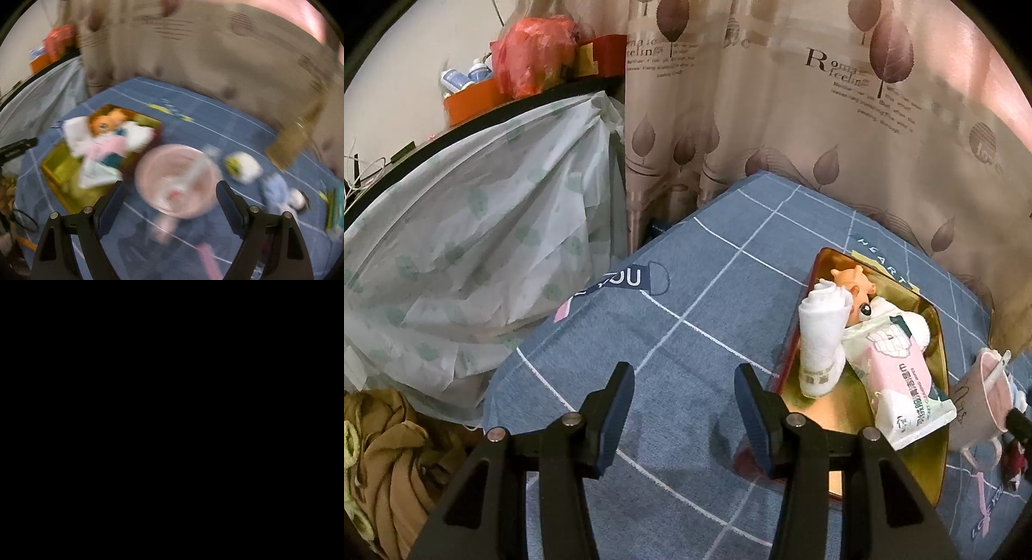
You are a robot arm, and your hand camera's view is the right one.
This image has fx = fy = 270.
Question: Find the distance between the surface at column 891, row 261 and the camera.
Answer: roughly 32.7 centimeters

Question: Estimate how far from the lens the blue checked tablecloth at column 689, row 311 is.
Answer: roughly 24.8 centimeters

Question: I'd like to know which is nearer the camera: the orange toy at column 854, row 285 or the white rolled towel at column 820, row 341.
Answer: the white rolled towel

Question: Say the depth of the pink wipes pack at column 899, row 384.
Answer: roughly 14.5 centimeters

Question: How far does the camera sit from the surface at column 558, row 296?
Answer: roughly 61.1 centimeters

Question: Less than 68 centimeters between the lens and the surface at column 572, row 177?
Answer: yes

